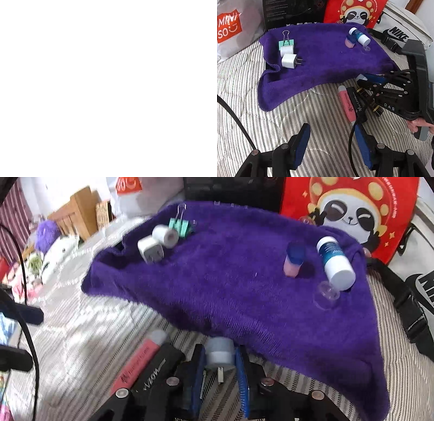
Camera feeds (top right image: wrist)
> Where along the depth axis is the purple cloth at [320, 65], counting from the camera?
24.8 centimeters
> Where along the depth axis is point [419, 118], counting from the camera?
11.5 centimeters
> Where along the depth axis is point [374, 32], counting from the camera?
38.4 centimeters
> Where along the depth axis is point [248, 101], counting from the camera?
18.2 centimeters
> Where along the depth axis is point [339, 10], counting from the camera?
29.4 centimeters
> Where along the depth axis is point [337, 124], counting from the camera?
18.9 centimeters
